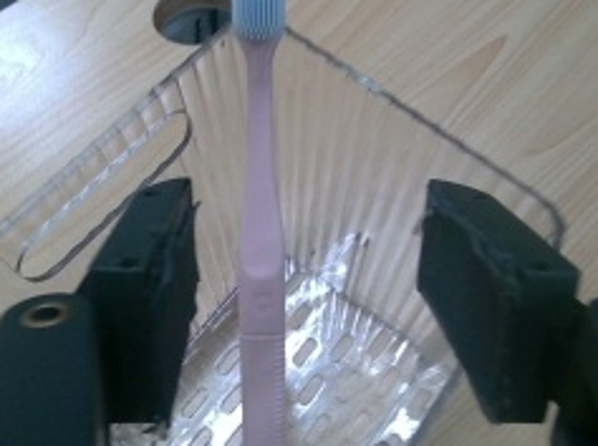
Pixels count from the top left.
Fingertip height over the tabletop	108 millimetres
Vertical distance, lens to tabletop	208 millimetres
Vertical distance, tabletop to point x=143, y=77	0 millimetres
